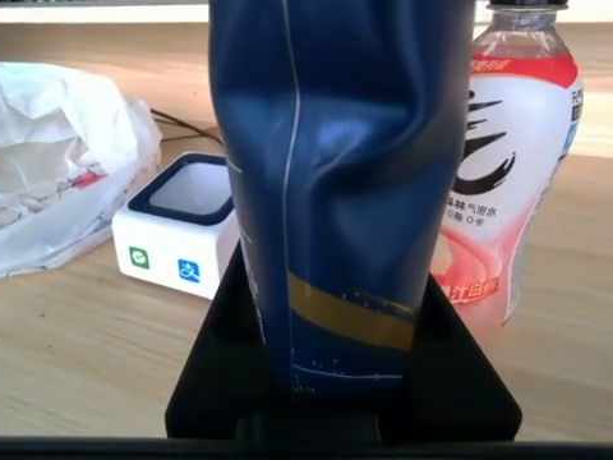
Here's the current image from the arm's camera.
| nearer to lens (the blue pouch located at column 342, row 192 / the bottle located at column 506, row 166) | the blue pouch |
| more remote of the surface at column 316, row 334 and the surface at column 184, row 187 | the surface at column 184, row 187 |
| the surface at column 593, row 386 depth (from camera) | 25.2 centimetres |
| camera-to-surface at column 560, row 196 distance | 43.1 centimetres |
